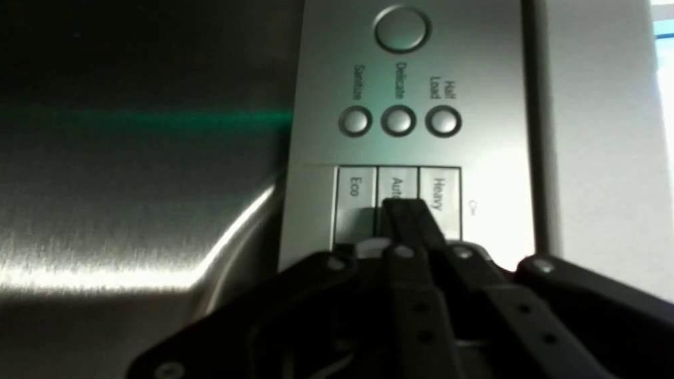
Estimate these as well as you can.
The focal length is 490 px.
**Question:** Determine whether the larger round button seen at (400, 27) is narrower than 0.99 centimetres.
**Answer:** No

